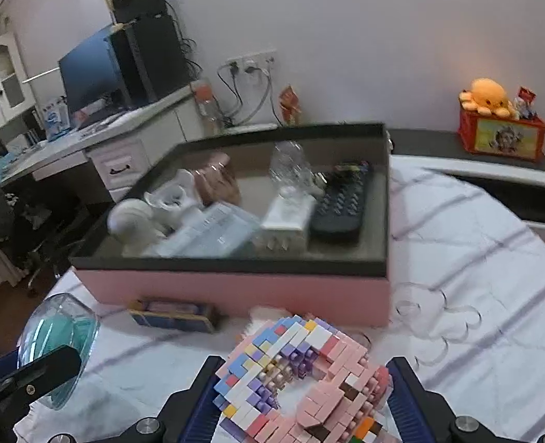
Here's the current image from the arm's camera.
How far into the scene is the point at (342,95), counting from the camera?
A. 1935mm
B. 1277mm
B
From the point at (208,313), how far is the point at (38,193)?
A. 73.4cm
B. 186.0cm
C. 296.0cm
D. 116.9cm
B
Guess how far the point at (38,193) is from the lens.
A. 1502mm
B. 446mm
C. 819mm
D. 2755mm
A
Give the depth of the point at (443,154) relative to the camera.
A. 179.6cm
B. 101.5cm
B
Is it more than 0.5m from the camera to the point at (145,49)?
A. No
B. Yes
B
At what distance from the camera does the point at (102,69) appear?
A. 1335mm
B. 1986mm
A
